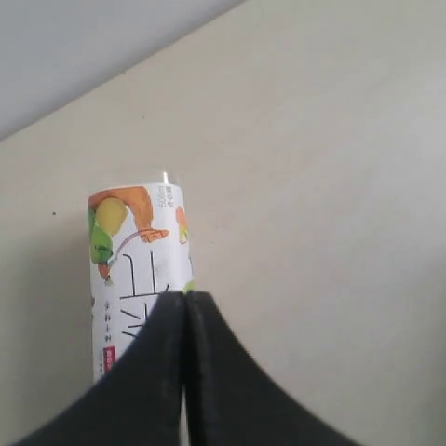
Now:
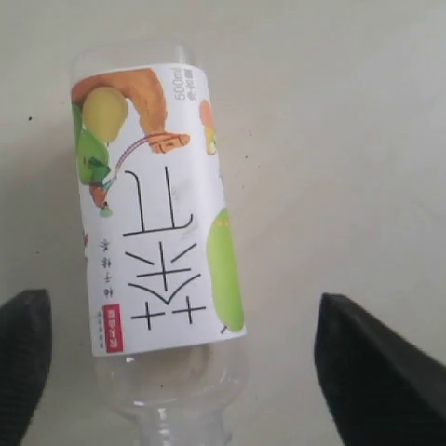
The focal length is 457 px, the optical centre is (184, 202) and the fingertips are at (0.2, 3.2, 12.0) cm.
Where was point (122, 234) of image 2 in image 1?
[119, 297]
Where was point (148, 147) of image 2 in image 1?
[139, 238]
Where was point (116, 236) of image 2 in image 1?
[115, 298]
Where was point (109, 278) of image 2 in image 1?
[108, 328]
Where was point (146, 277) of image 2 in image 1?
[134, 327]
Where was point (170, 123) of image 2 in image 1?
[155, 222]
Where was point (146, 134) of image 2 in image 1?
[138, 229]
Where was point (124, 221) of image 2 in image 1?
[121, 288]
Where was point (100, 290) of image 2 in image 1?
[102, 337]
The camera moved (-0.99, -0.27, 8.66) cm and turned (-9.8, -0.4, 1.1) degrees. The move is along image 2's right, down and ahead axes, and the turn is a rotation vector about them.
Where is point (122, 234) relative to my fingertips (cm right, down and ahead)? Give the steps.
In image 1: (119, 297)
Lens distortion: small
Corrected for the turn = (119, 297) rotated by (9.8, 0.4, -1.1) degrees = (125, 219)
Disparity in y = 219 - 234 = -15 px
Pixels from centre = 219 - 202 = 17 px
Depth = (focal length * move down - pixels from centre * move ahead) / disparity = (457 * (-0.27) - 17 * 8.66) / (-15) = (-123.39 - 147.22) / (-15) = -270.61 / (-15) = 18.0 cm
Right of the camera = (x - centre x) * depth / focal length = (122 - 184) * 18.0 / 457 = -2.4 cm
Down from the camera = (y - centre y) * depth / focal length = (234 - 202) * 18.0 / 457 = 1.3 cm
Offset = (right, down, depth) - fingertips = (-2.4, 1.3, 18.0) - (0.2, 3.2, 12.0) = (-2.6, -1.9, 6.0) cm
Between the fingers? no
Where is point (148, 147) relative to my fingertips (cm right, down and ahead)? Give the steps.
In image 1: (139, 238)
Lens distortion: small
Corrected for the turn = (139, 238) rotated by (9.8, 0.4, -1.1) degrees = (142, 160)
Disparity in y = 160 - 147 = 13 px
Pixels from centre = 160 - 202 = -42 px
Depth = (focal length * move down - pixels from centre * move ahead) / disparity = (457 * (-0.27) - (-42) * 8.66) / 13 = (-123.39 - (-363.72)) / 13 = 240.33 / 13 = 18.5 cm
Right of the camera = (x - centre x) * depth / focal length = (148 - 184) * 18.5 / 457 = -1.5 cm
Down from the camera = (y - centre y) * depth / focal length = (147 - 202) * 18.5 / 457 = -2.2 cm
Offset = (right, down, depth) - fingertips = (-1.5, -2.2, 18.5) - (0.2, 3.2, 12.0) = (-1.7, -5.4, 6.5) cm
Between the fingers? no
